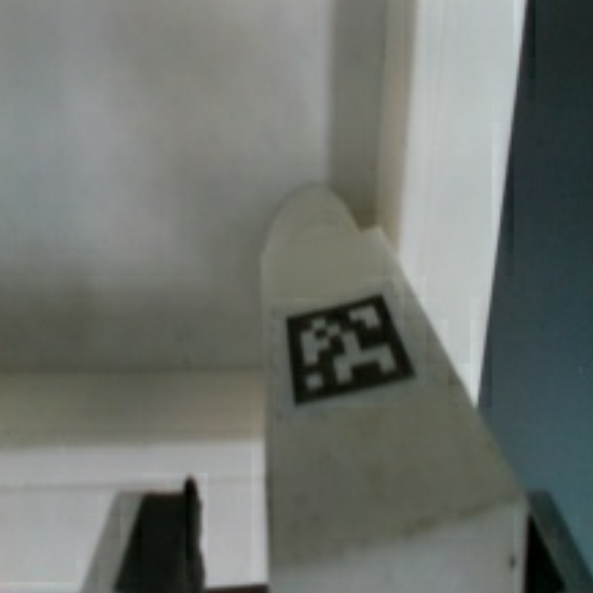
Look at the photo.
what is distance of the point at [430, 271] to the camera around 11.6 cm
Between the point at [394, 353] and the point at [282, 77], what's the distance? around 7.0 cm
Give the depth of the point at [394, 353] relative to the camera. around 7.6 cm
